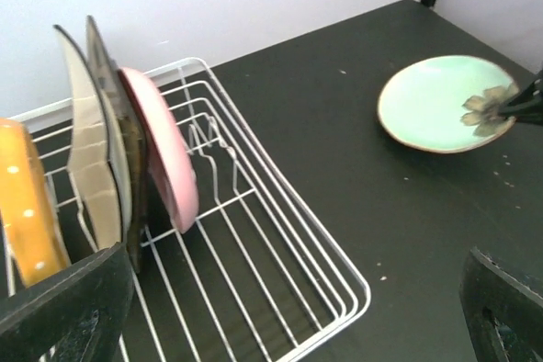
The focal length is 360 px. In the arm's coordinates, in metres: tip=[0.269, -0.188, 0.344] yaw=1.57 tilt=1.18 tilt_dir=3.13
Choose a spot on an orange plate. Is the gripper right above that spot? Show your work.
Orange plate: at (28, 207)
Going straight down, the gripper lands: below the picture
Offset right in the picture ~ -0.218 m
Offset up in the picture ~ 0.115 m
Picture right, in the arm's axes = (cos(yaw), sin(yaw)) = (cos(1.57), sin(1.57)) = (0.001, 1.000)
Picture up, in the arm's axes = (-sin(yaw), cos(yaw)) = (-1.000, 0.001)
Move = offset right * picture right + offset up * picture up = -0.218 * (0.001, 1.000) + 0.115 * (-1.000, 0.001) = (-0.115, -0.218) m
Goal = tip + move = (0.269, -0.188) + (-0.115, -0.218) = (0.154, -0.406) m
Distance to move = sqrt((-0.115)**2 + (-0.218)**2) = 0.246 m
Lined up (within 0.02 m)? 0.246 >= 0.02, so no
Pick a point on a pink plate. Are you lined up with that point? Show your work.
Pink plate: at (165, 152)
Going straight down, the gripper lands: below the picture
Offset right in the picture ~ -0.118 m
Offset up in the picture ~ 0.175 m
Picture right, in the arm's axes = (cos(yaw), sin(yaw)) = (cos(1.57), sin(1.57)) = (0.001, 1.000)
Picture up, in the arm's axes = (-sin(yaw), cos(yaw)) = (-1.000, 0.001)
Move = offset right * picture right + offset up * picture up = -0.118 * (0.001, 1.000) + 0.175 * (-1.000, 0.001) = (-0.175, -0.118) m
Goal = tip + move = (0.269, -0.188) + (-0.175, -0.118) = (0.094, -0.306) m
Distance to move = sqrt((-0.175)**2 + (-0.118)**2) = 0.211 m
Lined up (within 0.02 m)? 0.211 >= 0.02, so no
